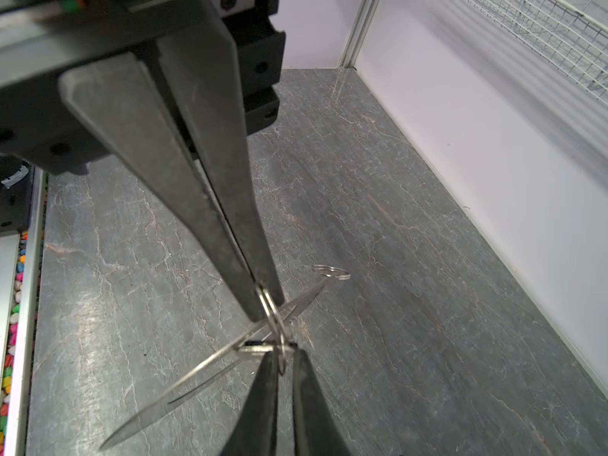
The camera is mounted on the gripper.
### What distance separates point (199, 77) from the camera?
~68 mm

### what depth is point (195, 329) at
~311 mm

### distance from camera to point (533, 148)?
~468 mm

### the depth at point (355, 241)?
~442 mm

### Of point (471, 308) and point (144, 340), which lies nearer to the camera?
point (144, 340)

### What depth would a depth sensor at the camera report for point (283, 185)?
~461 mm

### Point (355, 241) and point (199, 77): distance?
~396 mm

